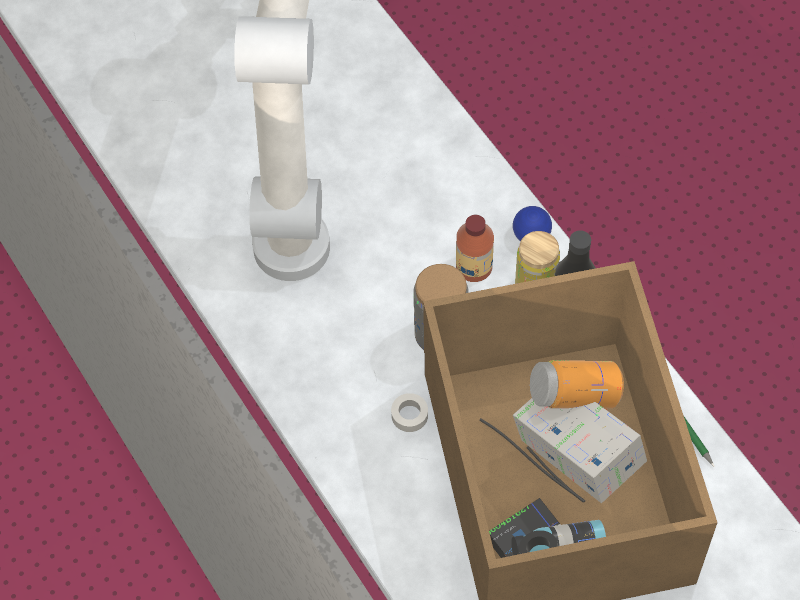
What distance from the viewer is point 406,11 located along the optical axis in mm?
3881

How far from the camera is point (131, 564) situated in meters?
3.256

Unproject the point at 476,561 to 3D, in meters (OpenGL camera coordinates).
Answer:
(0.103, -0.352, -2.404)

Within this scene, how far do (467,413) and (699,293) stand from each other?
1.044m

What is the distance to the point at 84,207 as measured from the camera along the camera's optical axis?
7.270 feet

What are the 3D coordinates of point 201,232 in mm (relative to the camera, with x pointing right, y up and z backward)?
(-309, 105, -2780)

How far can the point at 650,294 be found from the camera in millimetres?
3516

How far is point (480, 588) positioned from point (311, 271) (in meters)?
0.583

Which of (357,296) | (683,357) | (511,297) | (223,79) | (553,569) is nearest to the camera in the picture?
(553,569)

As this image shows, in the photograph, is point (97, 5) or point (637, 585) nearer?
point (637, 585)

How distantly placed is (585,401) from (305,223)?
1.633ft

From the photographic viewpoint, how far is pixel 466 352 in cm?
258.9

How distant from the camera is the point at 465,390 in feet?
8.630

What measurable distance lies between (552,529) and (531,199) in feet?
1.933

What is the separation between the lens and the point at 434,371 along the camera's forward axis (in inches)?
97.93

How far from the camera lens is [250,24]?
2.406m

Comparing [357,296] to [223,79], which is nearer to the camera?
[357,296]
